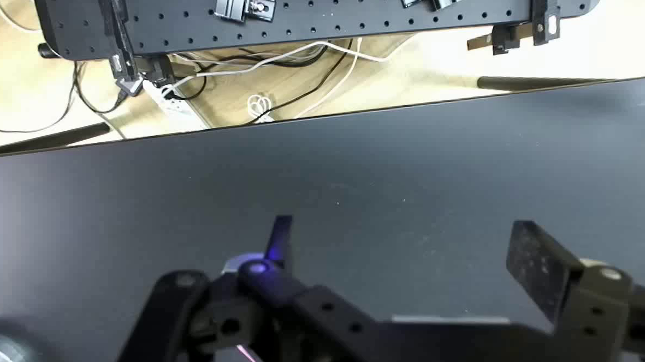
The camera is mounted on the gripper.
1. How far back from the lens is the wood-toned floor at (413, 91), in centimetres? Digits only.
139.8
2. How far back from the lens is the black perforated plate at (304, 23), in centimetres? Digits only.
55.3
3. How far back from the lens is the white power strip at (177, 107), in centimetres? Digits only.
137.1
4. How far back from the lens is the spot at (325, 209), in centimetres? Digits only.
59.6
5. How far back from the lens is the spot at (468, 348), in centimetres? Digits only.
8.7
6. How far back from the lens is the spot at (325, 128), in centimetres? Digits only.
56.3
